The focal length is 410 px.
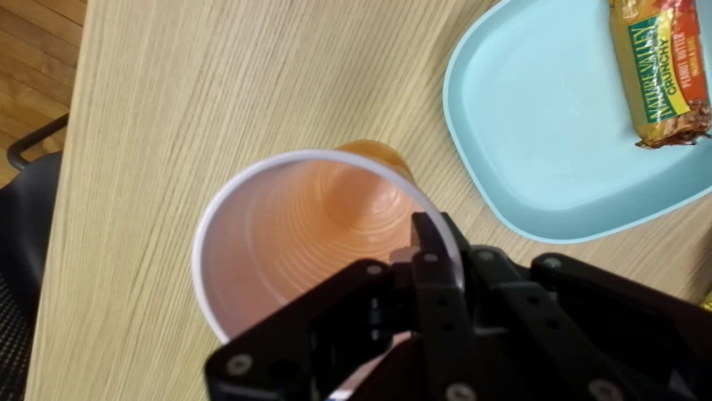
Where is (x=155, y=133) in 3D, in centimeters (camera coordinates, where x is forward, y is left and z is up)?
(35.1, 17.5, 5.8)

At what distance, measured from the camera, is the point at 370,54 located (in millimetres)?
304

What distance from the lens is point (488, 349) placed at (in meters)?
0.091

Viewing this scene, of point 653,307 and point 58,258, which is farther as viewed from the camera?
point 58,258

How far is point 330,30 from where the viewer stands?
0.989 feet

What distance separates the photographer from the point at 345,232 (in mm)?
247

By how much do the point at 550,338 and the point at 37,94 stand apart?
5.273 ft

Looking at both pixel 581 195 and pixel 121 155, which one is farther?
pixel 121 155

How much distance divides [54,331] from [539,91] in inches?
21.35

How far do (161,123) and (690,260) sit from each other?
0.448m

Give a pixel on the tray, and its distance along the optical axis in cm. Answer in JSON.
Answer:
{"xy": [545, 122], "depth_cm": 30.5}

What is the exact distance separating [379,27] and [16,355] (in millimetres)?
872

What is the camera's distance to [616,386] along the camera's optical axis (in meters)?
0.070

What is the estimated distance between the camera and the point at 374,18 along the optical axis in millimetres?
295

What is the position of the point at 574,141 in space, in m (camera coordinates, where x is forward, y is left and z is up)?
(0.307, -0.162, 0.045)

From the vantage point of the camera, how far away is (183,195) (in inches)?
14.53

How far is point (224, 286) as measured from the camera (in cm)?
16.3
